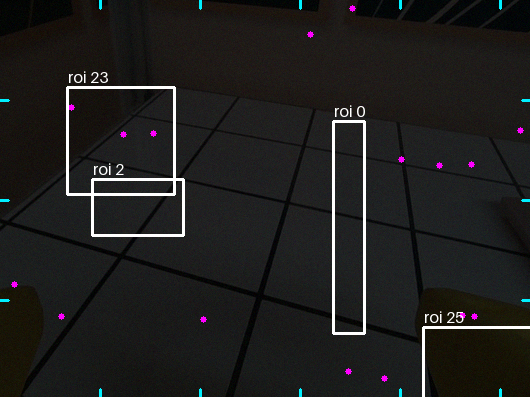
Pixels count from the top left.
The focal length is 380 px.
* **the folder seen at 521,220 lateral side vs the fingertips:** Right
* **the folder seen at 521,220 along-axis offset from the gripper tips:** 6.8 inches
